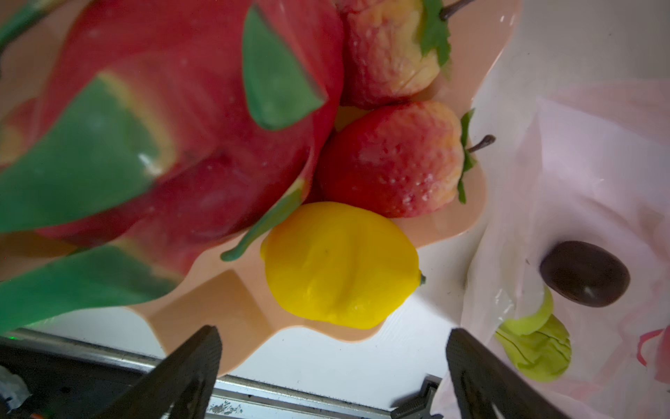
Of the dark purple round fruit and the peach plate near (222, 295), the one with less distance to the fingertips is the peach plate.
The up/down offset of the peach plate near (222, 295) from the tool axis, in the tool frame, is 2.6 cm down.
